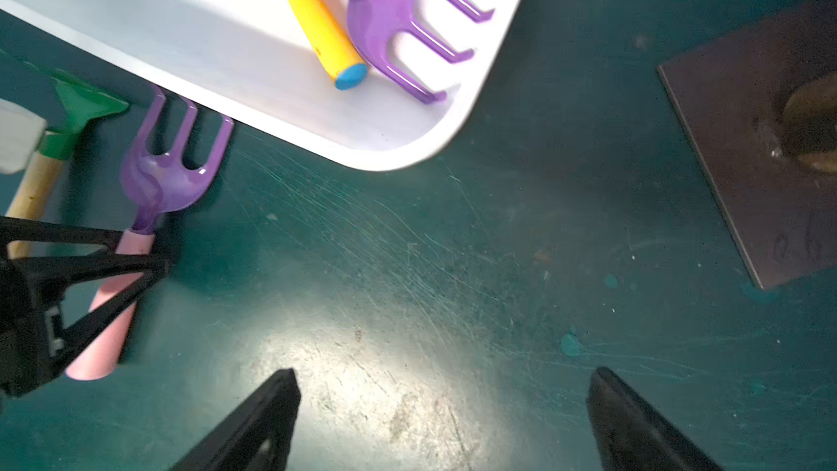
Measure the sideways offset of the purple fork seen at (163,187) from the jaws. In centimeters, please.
left 20.7 centimeters

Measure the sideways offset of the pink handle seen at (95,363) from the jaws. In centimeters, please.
left 24.4 centimeters

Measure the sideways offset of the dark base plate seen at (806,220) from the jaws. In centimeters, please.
right 22.4 centimeters

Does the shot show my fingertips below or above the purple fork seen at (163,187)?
below

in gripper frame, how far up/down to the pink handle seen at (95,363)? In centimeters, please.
down 10.8 centimeters

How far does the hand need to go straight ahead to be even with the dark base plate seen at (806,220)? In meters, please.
about 0.115 meters

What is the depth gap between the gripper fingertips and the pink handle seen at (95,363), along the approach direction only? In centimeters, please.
about 10.0 centimeters

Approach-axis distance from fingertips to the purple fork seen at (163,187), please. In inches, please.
about 6.5 inches

